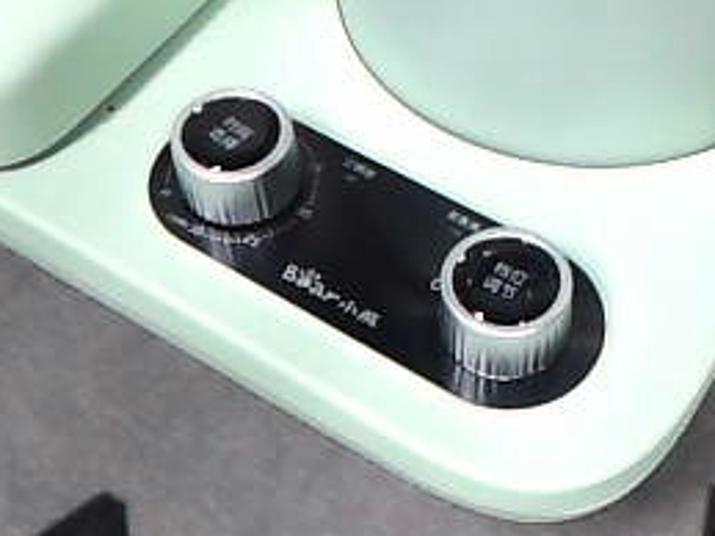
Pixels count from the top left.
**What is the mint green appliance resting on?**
A grey surface

**The surface at (x=158, y=241) is how far from the black control panel at (x=376, y=247)? Answer in metres.**
0.059

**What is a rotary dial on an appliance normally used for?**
It is turned to adjust a setting, such as time or power.

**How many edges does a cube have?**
12 edges

**At what distance from the camera does the black control panel at (x=376, y=247) appear? Answer in metres.**
0.332

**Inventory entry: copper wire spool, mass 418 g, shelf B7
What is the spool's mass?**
418 g

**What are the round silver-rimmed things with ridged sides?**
Control knobs

